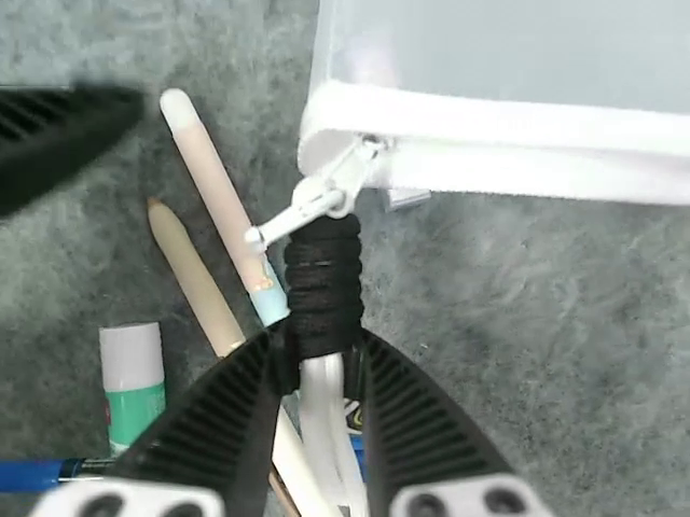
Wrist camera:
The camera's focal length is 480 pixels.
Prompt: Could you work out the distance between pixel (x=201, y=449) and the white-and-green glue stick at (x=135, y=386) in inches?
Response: About 3.8 inches.

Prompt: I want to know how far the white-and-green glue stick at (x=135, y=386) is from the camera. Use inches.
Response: Somewhere near 6.6 inches.

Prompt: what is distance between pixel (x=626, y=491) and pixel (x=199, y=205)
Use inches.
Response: approx 7.9 inches

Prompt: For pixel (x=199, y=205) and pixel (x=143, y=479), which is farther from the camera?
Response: Farther: pixel (x=199, y=205)

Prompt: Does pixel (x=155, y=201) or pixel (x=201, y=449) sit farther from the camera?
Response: Pixel (x=155, y=201), by depth.

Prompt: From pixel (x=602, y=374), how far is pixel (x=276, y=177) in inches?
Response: Roughly 5.8 inches.

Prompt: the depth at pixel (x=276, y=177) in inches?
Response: Estimated at 7.4 inches.

